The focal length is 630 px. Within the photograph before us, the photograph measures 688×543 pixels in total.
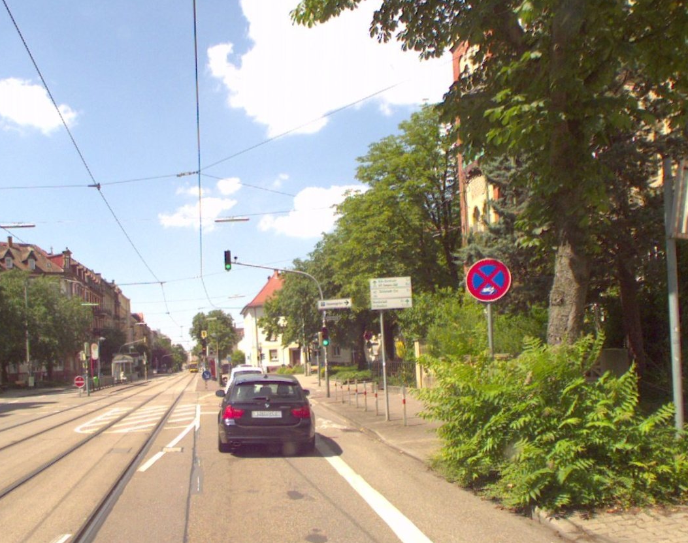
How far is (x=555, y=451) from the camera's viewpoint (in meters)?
6.72

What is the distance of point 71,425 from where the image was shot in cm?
1687

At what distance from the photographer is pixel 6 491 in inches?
291

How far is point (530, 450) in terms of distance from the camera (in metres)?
6.62

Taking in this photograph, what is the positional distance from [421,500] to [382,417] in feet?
32.0

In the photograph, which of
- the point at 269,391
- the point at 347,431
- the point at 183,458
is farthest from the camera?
the point at 347,431

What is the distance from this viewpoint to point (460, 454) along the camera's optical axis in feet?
25.8

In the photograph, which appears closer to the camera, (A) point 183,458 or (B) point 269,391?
(A) point 183,458

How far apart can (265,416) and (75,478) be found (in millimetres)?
3207

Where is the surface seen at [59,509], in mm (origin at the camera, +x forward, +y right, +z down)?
(6309, -3149, 2574)

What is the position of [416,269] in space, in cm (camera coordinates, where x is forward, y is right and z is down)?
(3625, 359, 7)

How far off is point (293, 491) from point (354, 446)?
4.56 meters

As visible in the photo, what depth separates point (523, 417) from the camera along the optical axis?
720 cm

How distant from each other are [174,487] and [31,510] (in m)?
1.89

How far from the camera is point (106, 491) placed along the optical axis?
725 cm

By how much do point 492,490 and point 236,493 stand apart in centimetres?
295

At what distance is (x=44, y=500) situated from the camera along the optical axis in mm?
6681

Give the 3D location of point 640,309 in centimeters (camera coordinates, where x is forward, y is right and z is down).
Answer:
(1395, 573, 84)

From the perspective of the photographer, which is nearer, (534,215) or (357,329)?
(534,215)

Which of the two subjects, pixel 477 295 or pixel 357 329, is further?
pixel 357 329

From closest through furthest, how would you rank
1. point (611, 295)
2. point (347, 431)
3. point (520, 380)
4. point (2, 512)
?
point (2, 512) → point (520, 380) → point (347, 431) → point (611, 295)

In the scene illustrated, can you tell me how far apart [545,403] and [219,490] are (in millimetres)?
3967

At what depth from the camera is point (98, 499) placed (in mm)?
6789
